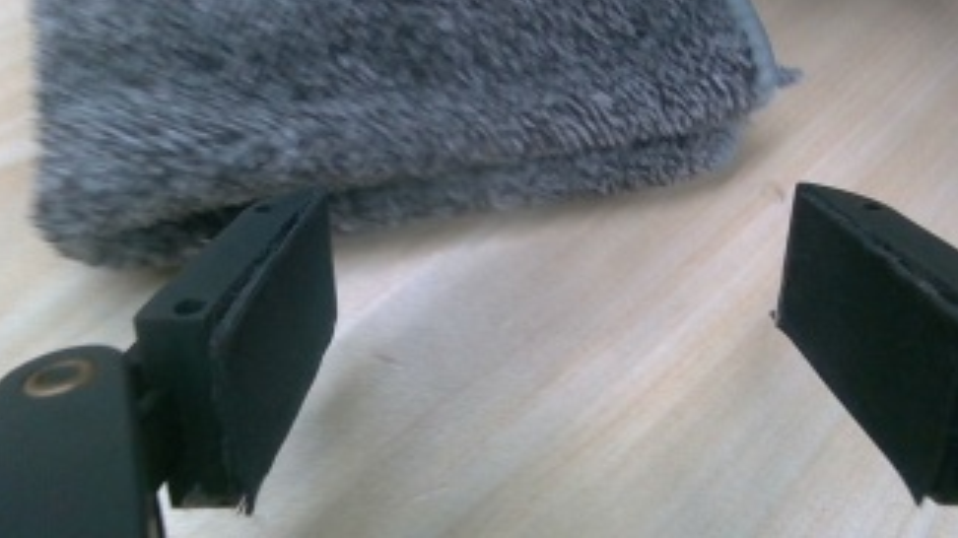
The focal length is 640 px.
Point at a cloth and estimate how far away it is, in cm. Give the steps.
Position in the image: (374, 36)
Edges: (36, 48), (770, 48)
Span in the image = 770 - 36 = 734 px
True span ≈ 15.2 cm
Depth = focal length · true span / span in the image = 640 · 15.2 / 734 = 13.3 cm
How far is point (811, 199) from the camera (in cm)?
9.0
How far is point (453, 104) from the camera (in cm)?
13.1
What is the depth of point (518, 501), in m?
0.122
